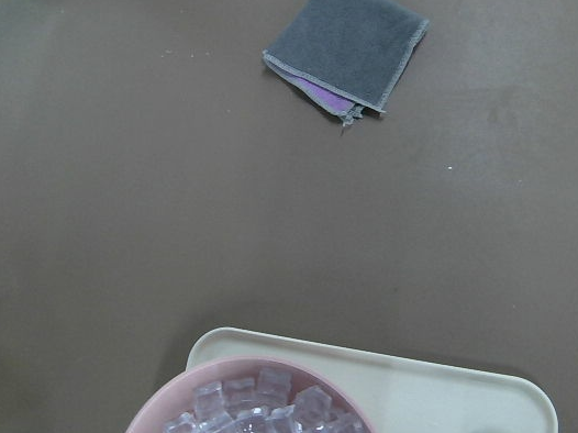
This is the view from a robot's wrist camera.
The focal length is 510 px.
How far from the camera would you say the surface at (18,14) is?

602 mm

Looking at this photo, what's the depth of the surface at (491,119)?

464 mm

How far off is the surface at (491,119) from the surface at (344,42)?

161 mm

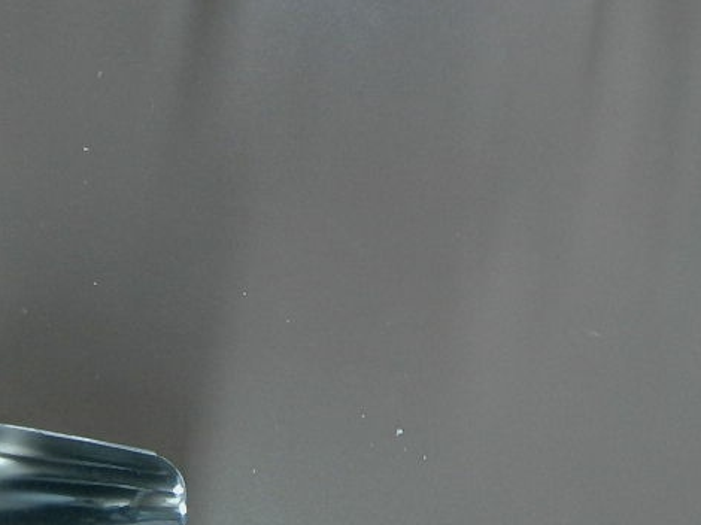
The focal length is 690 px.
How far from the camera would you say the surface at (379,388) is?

338 mm

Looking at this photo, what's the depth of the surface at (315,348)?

336 mm

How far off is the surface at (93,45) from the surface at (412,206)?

173 mm

